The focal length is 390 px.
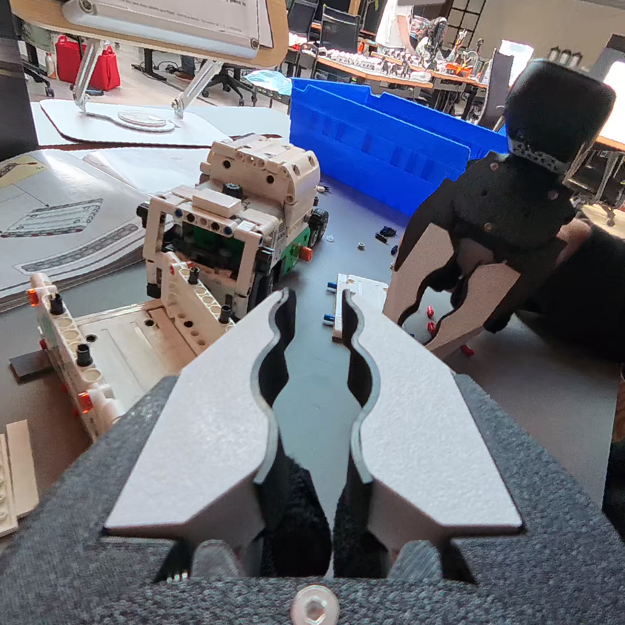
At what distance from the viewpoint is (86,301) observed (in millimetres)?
265

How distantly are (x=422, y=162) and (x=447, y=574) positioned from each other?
50.3 centimetres

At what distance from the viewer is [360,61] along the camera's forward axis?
3389mm

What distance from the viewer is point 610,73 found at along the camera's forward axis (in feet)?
10.629

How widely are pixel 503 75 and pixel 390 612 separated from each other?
12.467 feet

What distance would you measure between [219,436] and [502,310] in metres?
0.216

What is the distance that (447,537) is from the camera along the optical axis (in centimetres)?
6.0

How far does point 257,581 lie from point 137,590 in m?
0.017

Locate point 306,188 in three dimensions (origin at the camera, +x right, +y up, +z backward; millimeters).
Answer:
(-4, 89, -295)

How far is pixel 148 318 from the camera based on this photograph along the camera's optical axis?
24.3 cm

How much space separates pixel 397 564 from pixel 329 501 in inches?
5.57

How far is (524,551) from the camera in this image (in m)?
0.057

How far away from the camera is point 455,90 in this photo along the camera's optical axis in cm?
435.1

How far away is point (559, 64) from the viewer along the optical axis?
0.594 ft

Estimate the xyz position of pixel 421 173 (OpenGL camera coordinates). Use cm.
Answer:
(13.7, 17.0, -50.2)

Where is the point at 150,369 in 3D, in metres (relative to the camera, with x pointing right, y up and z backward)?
(-0.088, -0.032, -0.215)

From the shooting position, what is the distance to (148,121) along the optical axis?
574 mm
